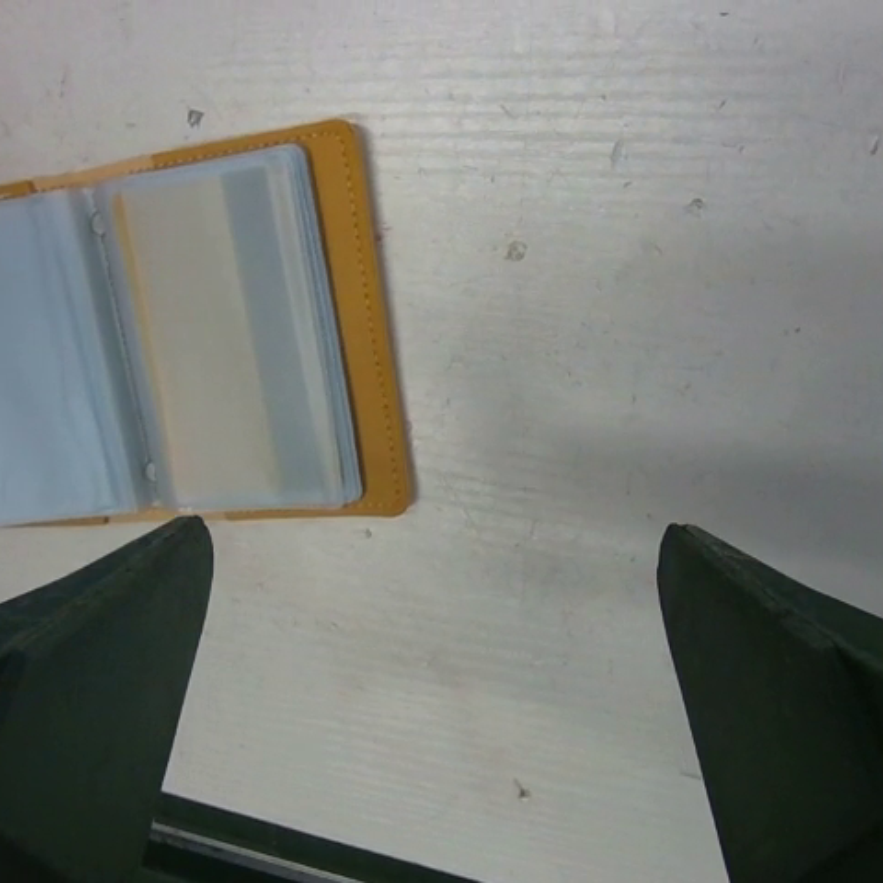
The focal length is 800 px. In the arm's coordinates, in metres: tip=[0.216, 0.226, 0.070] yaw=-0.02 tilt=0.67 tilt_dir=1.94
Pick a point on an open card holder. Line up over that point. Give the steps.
Open card holder: at (379, 332)
Spot straight below the gripper: (508, 446)
Error right in the picture ≈ -0.035 m
Error up in the picture ≈ 0.029 m
Picture right, in the arm's axes = (cos(yaw), sin(yaw)) = (cos(-0.02), sin(-0.02)) = (1.000, -0.020)
Picture up, in the arm's axes = (-sin(yaw), cos(yaw)) = (0.020, 1.000)
Move = error right * picture right + error up * picture up = -0.035 * (1.000, -0.020) + 0.029 * (0.020, 1.000) = (-0.034, 0.030) m
Target = tip + move = (0.216, 0.226) + (-0.034, 0.030) = (0.182, 0.256) m
Length of the move = sqrt((-0.034)^2 + 0.030^2) = 0.045 m
Lined up to begin with (within 0.02 m)? 0.045 >= 0.02, so no
